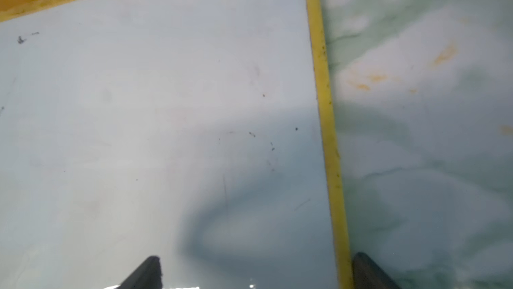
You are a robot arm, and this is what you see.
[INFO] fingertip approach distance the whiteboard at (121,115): 5.2 cm.
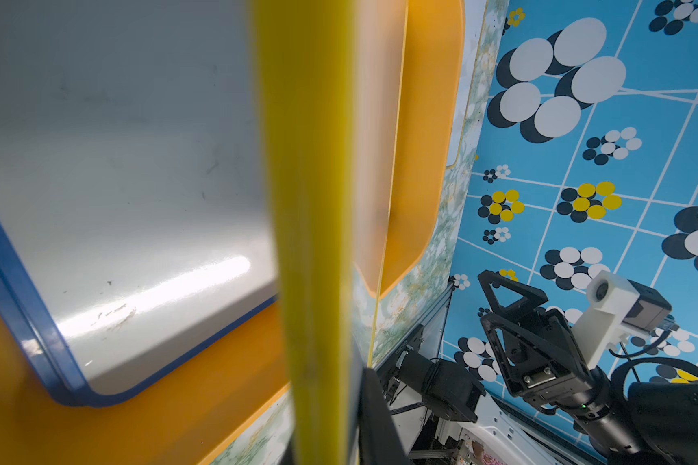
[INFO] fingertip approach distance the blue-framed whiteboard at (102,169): 5.2 cm.
